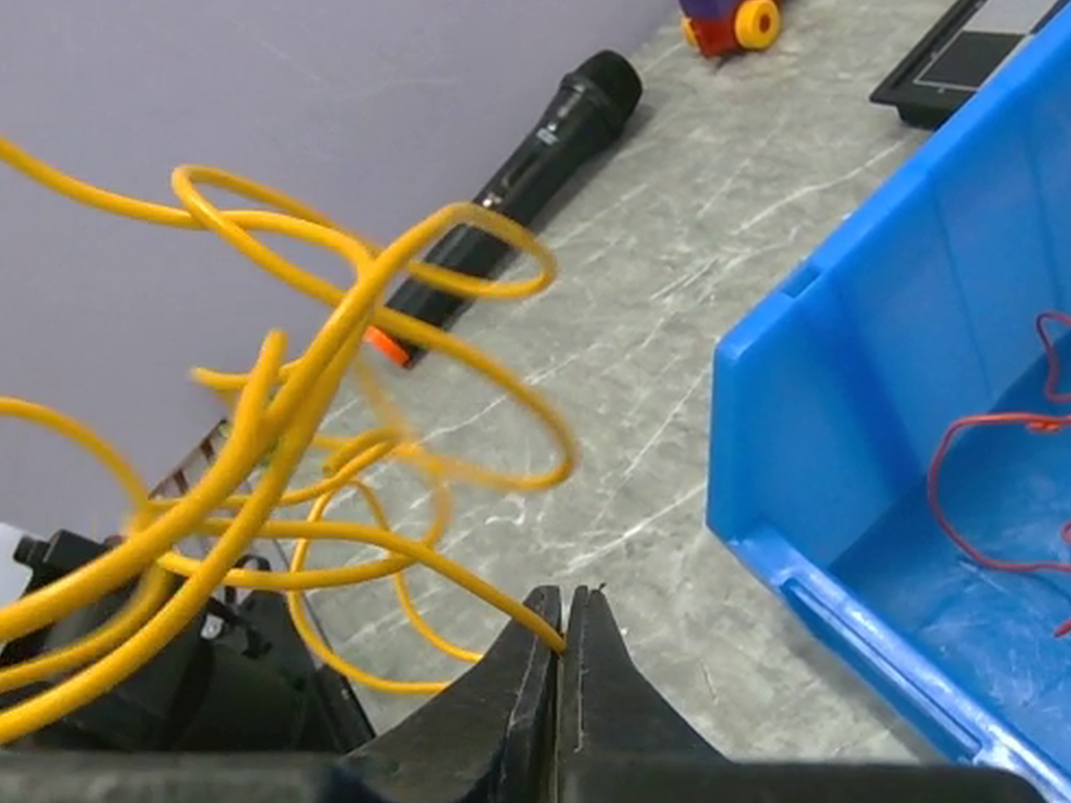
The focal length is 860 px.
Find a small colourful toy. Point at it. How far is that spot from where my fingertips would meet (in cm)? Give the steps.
Where the fingertips would meet: at (569, 609), depth ≈ 14.9 cm
Small colourful toy: at (725, 18), depth ≈ 52.0 cm
Forward = object depth − fingertip depth = 52.0 − 14.9 = 37.1 cm
Right of the fingertips ≈ 8.2 cm
Down from the fingertips ≈ -31.5 cm
Total distance = √(forward² + right² + down²) = √(37.1² + 8.2² + (-31.5)²) = 49.4 cm
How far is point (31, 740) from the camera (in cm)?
31.4
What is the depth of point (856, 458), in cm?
29.2
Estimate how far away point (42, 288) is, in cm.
52.8
